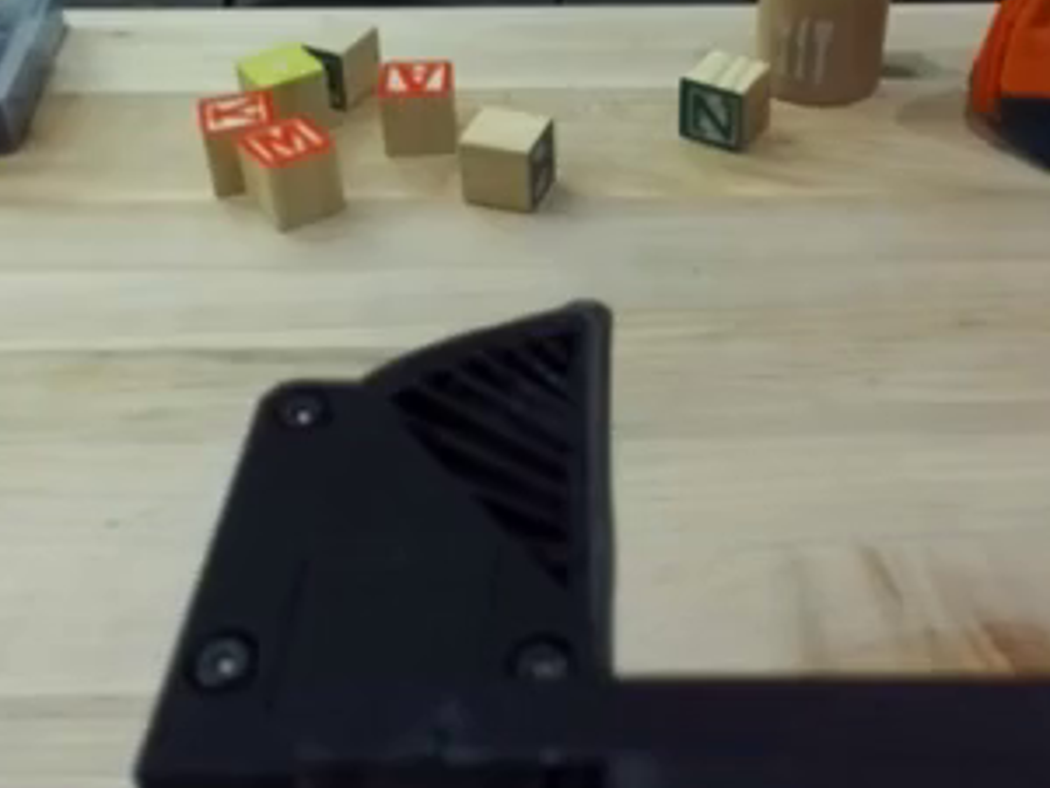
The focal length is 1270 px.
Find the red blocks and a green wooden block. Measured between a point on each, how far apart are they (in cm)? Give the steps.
Red blocks: pixel (260, 134), depth ≈ 50.7 cm
Green wooden block: pixel (722, 106), depth ≈ 54.2 cm
Gap across the image ≈ 18.7 cm
Depth gap = 54.2 - 50.7 = 3.5 cm
Total distance = √(gap across the image² + depth gap²) = √(18.7² + 3.5²) = 19.0 cm
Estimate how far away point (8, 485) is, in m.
0.396
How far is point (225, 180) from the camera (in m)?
0.522
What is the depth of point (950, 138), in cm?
55.9
